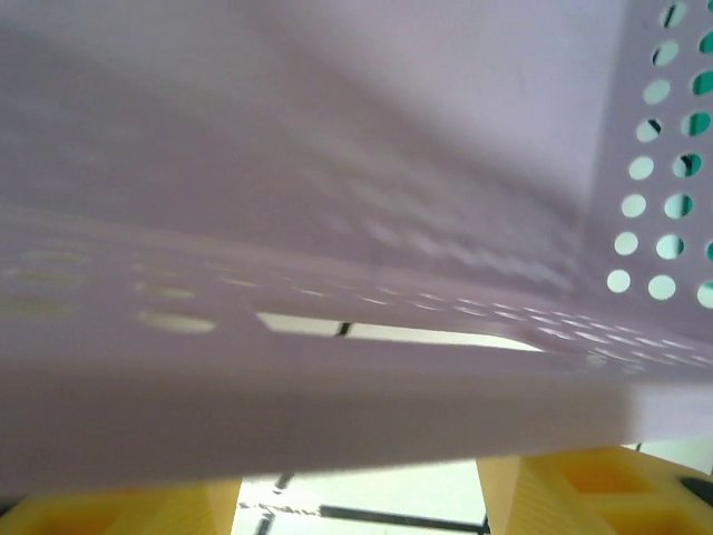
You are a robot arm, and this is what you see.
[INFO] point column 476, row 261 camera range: 6.6 inches.
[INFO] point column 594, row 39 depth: 7.1 inches.
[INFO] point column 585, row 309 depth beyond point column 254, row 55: 2.5 inches.
